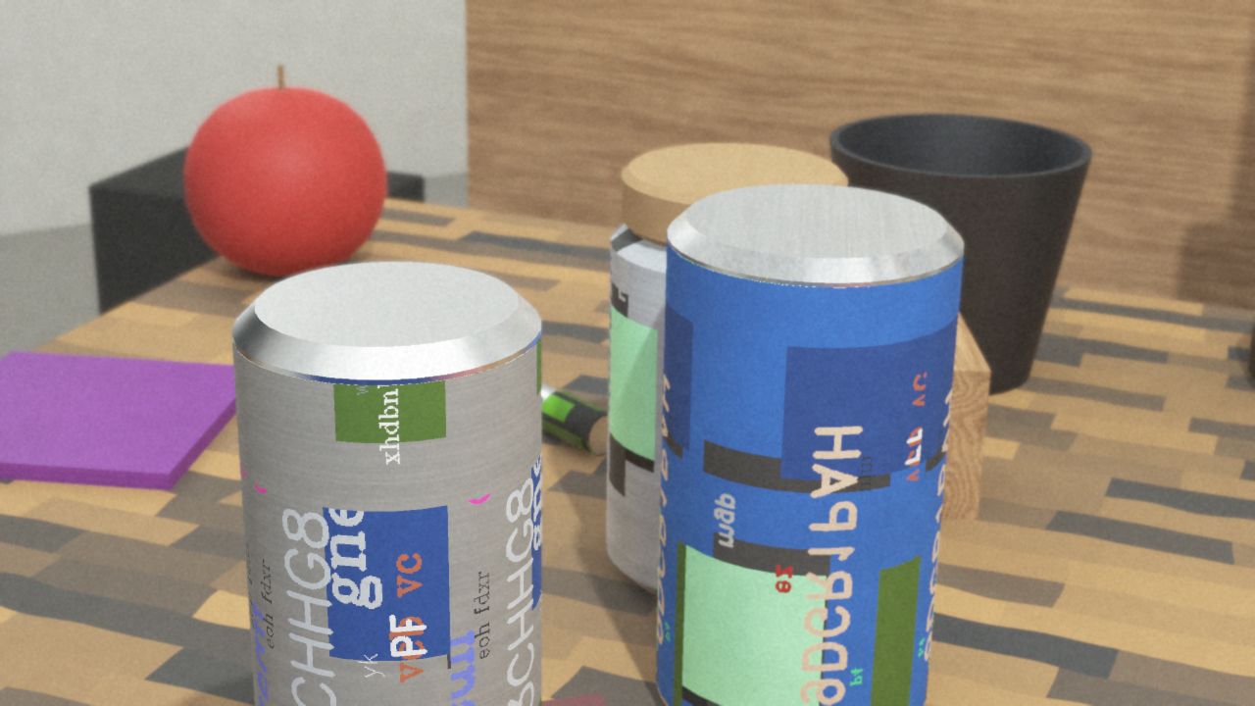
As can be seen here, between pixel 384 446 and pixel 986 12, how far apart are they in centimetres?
64.8

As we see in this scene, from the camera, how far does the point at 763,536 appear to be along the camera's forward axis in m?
0.406

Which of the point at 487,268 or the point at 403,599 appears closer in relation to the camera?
the point at 403,599

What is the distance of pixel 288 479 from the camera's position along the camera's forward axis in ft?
1.004

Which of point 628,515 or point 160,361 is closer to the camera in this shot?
point 628,515

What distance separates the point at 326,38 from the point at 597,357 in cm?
340.7

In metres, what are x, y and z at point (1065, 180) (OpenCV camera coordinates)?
(0.145, -0.057, 0.613)

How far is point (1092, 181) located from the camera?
894 millimetres

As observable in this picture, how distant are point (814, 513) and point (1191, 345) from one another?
0.341 metres

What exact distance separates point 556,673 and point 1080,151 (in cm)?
28.9

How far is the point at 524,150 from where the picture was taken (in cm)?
100.1

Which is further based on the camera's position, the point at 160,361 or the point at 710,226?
the point at 160,361

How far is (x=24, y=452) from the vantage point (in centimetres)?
57.2

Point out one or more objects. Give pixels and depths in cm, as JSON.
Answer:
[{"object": "can", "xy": [803, 446], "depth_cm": 39.6}]

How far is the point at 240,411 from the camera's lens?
1.028 ft

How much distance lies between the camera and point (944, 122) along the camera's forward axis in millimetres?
681

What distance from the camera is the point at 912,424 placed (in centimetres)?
40.2

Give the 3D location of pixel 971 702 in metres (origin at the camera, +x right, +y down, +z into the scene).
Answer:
(0.084, 0.086, 0.454)
